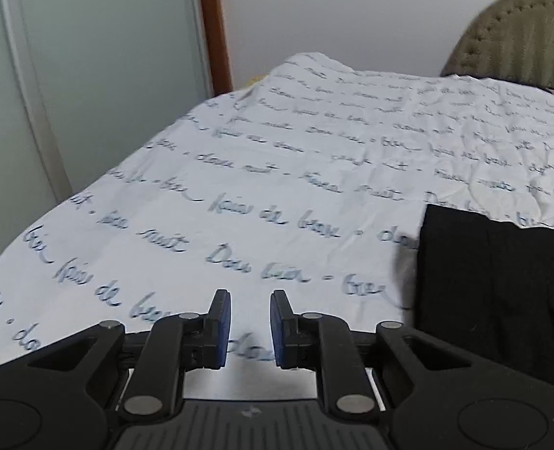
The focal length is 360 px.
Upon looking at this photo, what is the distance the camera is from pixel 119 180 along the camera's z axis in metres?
0.37

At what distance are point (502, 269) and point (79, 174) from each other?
722 mm

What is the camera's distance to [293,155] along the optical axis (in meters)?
0.41

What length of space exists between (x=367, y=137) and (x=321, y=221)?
0.638 ft

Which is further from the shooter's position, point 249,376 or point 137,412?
point 249,376

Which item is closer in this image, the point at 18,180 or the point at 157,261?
the point at 157,261

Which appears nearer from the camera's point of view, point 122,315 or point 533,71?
point 122,315

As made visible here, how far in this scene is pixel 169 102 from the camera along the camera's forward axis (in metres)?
0.97

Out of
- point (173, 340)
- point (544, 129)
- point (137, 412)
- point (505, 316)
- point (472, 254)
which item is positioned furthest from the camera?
point (544, 129)

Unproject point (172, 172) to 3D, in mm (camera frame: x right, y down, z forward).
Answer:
(-110, -55, 369)

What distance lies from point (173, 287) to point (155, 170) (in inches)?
6.82

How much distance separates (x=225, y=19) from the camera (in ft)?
3.59

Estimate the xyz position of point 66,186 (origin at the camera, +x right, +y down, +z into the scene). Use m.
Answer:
(-0.395, -0.071, 0.598)

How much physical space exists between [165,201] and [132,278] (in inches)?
3.88

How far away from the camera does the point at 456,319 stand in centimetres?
18.7

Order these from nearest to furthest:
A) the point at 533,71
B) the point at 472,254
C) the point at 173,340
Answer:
the point at 173,340, the point at 472,254, the point at 533,71

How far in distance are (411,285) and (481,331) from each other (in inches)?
2.60

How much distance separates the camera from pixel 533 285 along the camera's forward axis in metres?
0.20

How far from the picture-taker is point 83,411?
0.05 m

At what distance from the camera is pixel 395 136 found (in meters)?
0.45

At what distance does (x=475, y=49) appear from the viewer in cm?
87.9

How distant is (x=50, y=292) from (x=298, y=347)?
0.734ft

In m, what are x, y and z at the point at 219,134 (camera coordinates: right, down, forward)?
(-0.072, -0.113, 0.442)
